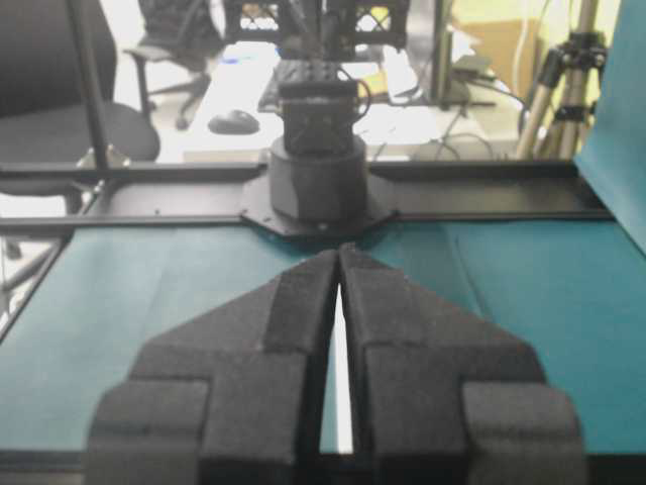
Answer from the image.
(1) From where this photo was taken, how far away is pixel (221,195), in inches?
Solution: 28.4 inches
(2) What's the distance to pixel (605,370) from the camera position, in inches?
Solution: 18.0 inches
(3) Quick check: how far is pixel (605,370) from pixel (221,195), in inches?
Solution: 16.9 inches
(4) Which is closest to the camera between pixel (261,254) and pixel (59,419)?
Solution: pixel (59,419)
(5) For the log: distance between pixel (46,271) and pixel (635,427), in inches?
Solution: 18.9 inches
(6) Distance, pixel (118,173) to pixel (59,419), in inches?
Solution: 15.1 inches
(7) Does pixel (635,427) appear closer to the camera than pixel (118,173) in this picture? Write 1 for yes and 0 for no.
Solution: 1
